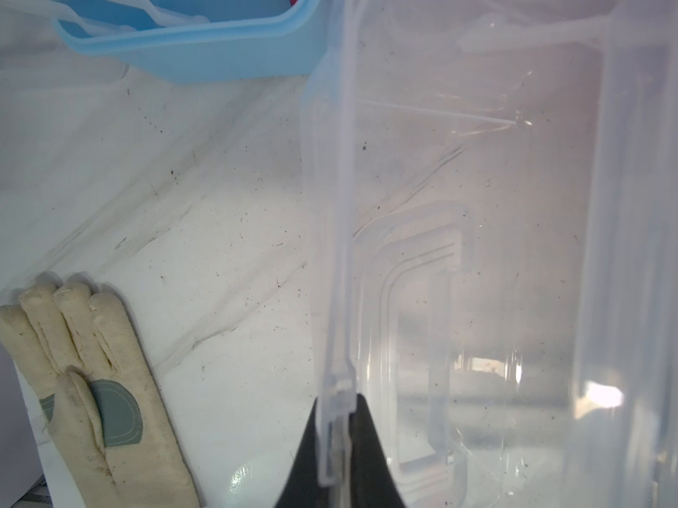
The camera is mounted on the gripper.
<question>Measure the spot at pixel (x=484, y=188) to the work glove at (x=92, y=386), straight line. Give it in metres. A rough figure will do. Answer in JSON.</question>
<answer>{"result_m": 0.38}</answer>
<question>which of the spot at pixel (x=334, y=487) and the blue toolbox at (x=206, y=58) does the camera see from farther away
Answer in JSON.</question>
<answer>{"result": "blue toolbox at (x=206, y=58)"}</answer>
<question>the depth at the work glove at (x=92, y=386)? Give it in metres. A rough figure will do. Answer in JSON.</question>
<answer>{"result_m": 0.28}</answer>
<question>I need to know which is nearer the camera, the spot at pixel (x=399, y=105) or the spot at pixel (x=312, y=382). Answer in JSON.</question>
<answer>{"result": "spot at pixel (x=399, y=105)"}</answer>
<question>I'm wondering how far the spot at pixel (x=334, y=487) is from the blue toolbox at (x=206, y=58). Give it in metres. A rough figure will do. Answer in JSON.</question>
<answer>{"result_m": 0.21}</answer>
<question>Please report the distance between the lens and the spot at pixel (x=462, y=345). Give it in metres. A rough figure will do. Answer in JSON.</question>
<answer>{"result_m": 0.21}</answer>
<question>What is the depth value of the spot at pixel (x=484, y=188)? Give it in metres. A rough figure will do. Answer in JSON.</question>
<answer>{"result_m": 0.19}</answer>
<question>Is the spot at pixel (x=288, y=30) more in the foreground than the spot at pixel (x=18, y=222)? Answer in JSON.</question>
<answer>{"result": true}</answer>
